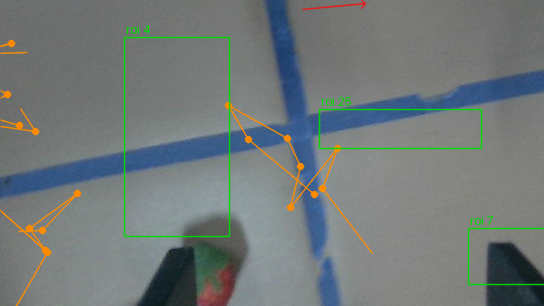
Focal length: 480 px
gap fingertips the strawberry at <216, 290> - 6.9 cm
